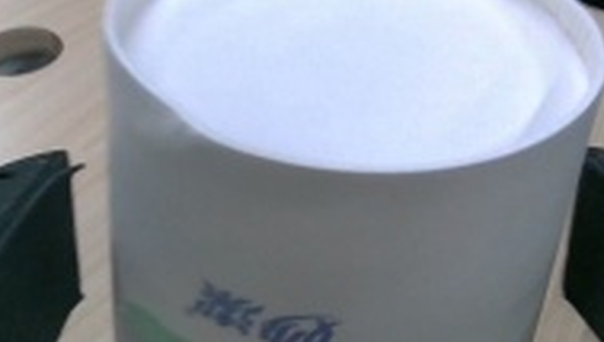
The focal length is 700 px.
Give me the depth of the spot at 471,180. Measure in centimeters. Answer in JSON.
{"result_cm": 7.3}
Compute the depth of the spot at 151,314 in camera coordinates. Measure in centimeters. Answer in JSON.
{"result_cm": 8.9}
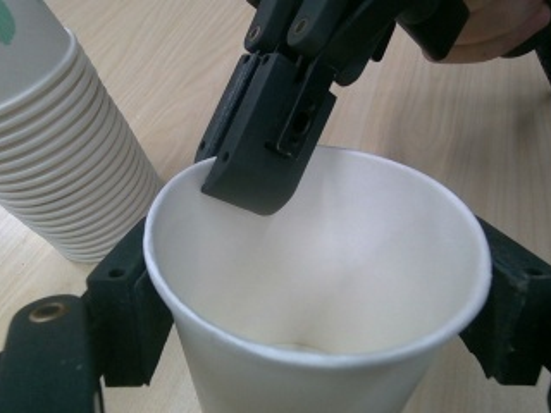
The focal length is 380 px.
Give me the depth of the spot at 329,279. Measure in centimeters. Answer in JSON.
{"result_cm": 11.4}
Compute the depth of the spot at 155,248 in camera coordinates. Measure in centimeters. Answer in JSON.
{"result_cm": 7.0}
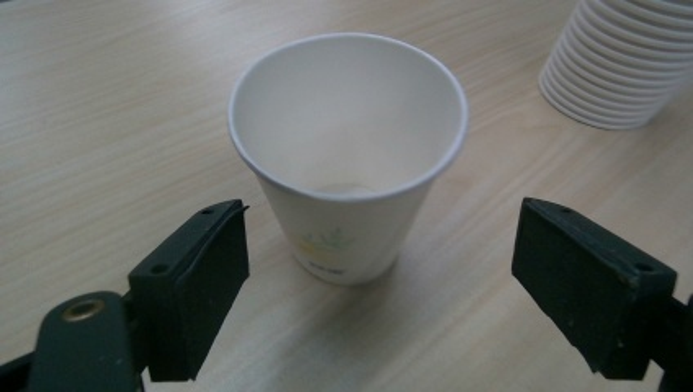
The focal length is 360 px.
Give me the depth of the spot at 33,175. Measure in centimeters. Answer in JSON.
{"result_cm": 18.8}
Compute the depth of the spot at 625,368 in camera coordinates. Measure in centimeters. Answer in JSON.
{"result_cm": 6.6}
